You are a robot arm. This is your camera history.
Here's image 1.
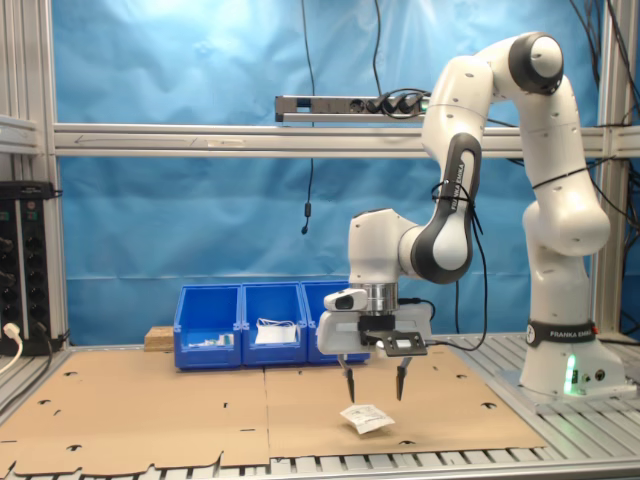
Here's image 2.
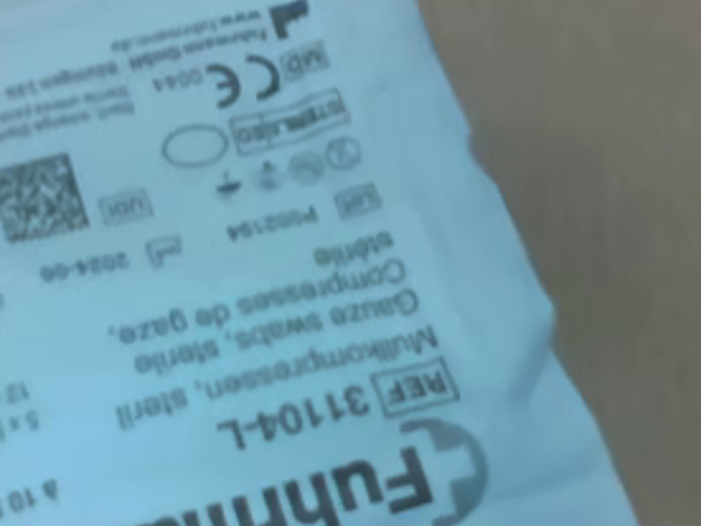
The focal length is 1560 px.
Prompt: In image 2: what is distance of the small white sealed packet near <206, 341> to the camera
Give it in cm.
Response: 14.6 centimetres

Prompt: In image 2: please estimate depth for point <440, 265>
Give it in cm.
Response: 15.3 centimetres

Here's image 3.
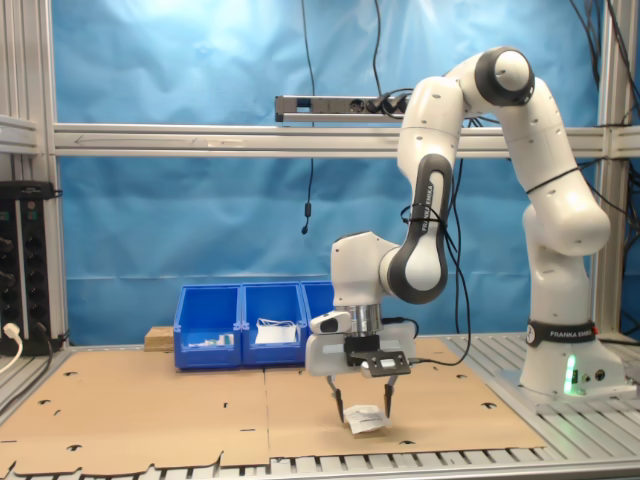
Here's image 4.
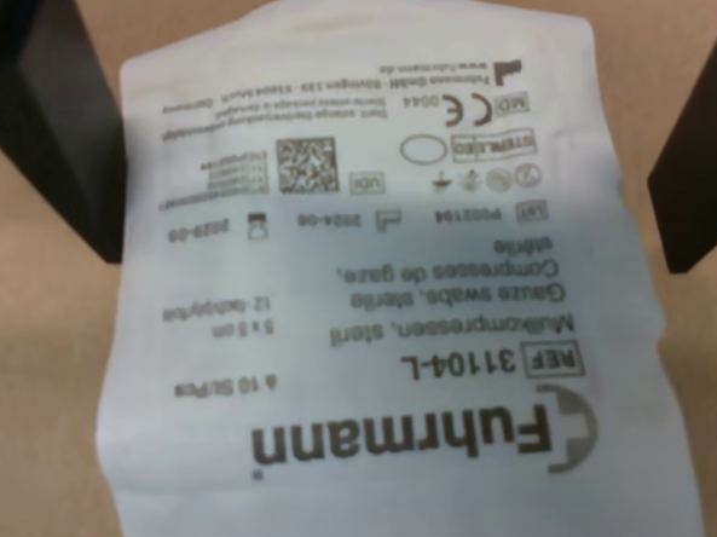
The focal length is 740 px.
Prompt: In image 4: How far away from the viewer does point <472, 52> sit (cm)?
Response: 11.0 centimetres

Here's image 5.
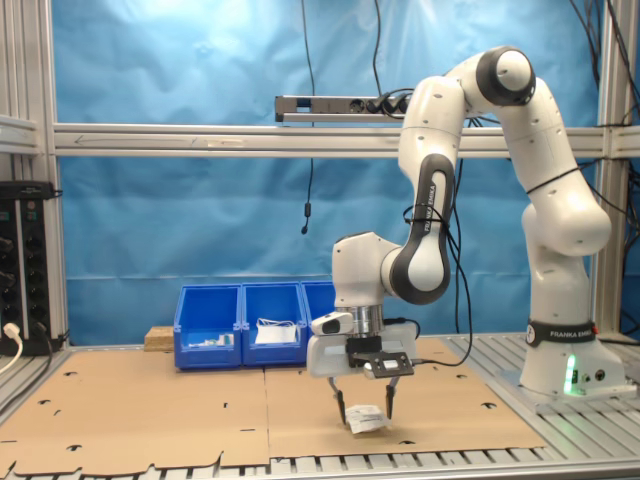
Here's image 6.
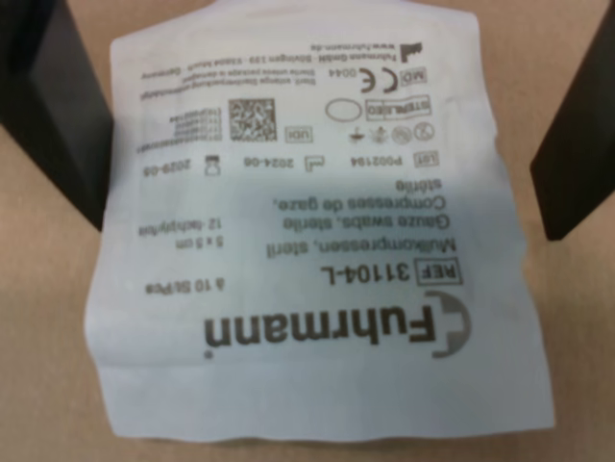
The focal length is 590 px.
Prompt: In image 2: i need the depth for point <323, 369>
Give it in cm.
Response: 14.5 centimetres

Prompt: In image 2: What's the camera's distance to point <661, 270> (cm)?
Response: 18.2 centimetres

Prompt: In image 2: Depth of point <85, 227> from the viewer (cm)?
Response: 15.2 centimetres

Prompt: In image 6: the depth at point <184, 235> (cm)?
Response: 9.6 centimetres

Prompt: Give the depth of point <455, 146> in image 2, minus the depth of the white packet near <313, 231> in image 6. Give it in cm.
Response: 6.2 centimetres

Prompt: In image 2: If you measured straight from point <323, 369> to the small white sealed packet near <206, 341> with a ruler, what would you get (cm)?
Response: 1.1 centimetres

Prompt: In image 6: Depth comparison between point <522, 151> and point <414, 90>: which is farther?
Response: point <522, 151>

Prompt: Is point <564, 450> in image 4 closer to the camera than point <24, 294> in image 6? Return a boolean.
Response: true

